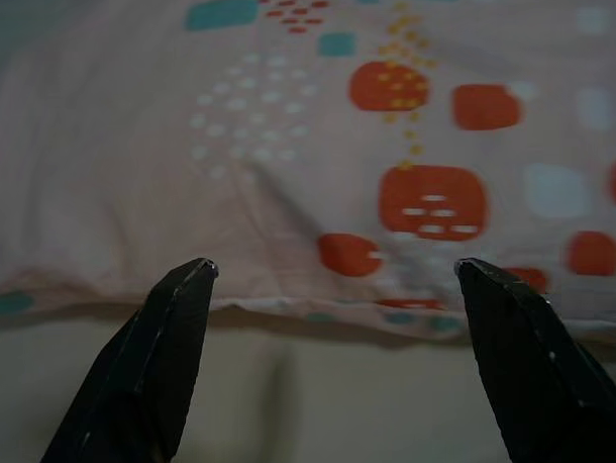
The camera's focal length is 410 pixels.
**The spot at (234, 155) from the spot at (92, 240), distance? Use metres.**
Measured in 3D, the distance from the spot at (234, 155) to the spot at (92, 240) is 0.079 m.

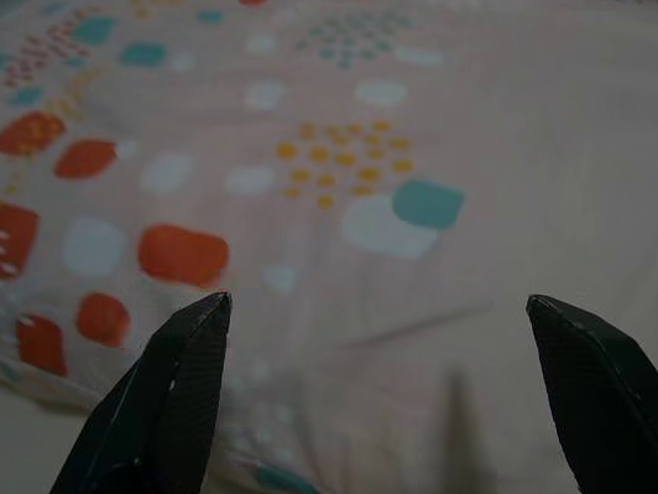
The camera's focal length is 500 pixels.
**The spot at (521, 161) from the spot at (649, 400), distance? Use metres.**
Measured in 3D, the distance from the spot at (521, 161) to the spot at (649, 400) is 0.152 m.

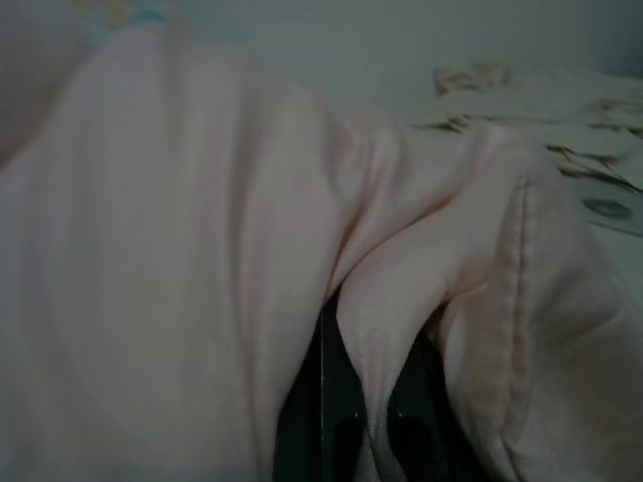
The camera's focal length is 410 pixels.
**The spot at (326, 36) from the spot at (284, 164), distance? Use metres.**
Measured in 3D, the distance from the spot at (326, 36) to the spot at (284, 164) is 0.865 m.

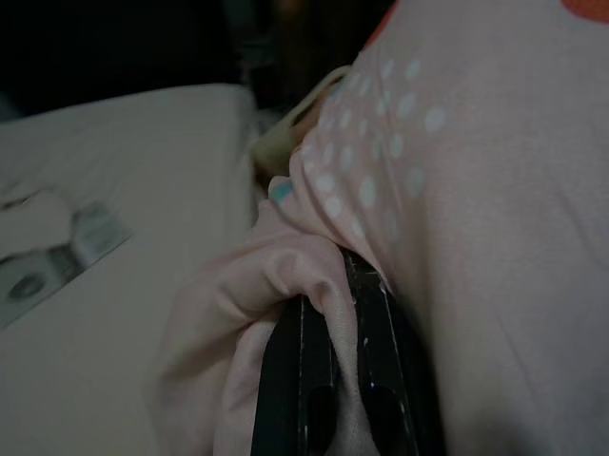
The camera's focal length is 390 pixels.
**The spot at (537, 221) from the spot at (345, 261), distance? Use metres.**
Measured in 3D, the distance from the spot at (537, 221) to the spot at (345, 261) is 0.043 m.

